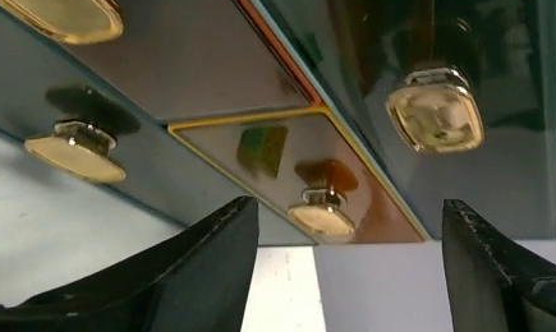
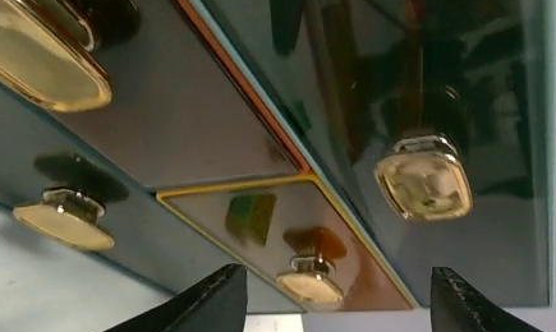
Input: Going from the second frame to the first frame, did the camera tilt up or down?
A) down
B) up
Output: A) down
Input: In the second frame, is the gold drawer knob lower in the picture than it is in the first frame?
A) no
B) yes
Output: B) yes
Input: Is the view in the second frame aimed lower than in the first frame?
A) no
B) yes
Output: A) no
